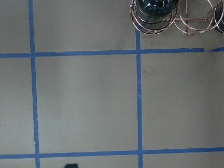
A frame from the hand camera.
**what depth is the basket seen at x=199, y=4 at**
530 millimetres

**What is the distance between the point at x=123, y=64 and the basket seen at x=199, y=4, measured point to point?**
223 millimetres

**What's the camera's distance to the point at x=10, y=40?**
571 millimetres

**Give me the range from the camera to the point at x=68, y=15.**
556 millimetres

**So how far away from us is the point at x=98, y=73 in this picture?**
563 millimetres

